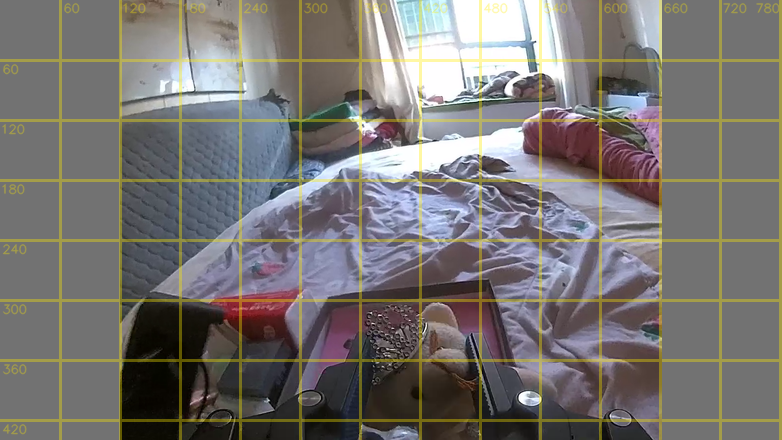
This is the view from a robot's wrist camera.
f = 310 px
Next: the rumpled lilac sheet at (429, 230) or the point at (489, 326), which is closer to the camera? the point at (489, 326)
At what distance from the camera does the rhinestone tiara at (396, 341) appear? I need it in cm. 10.7 cm
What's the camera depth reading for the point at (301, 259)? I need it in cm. 63.9 cm
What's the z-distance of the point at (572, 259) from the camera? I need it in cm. 40.6 cm
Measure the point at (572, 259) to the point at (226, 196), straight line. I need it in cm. 124.8 cm
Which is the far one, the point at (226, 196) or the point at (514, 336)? the point at (226, 196)
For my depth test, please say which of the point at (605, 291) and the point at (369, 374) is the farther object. the point at (605, 291)
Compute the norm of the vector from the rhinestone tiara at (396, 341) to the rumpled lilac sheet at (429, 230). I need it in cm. 53.2 cm
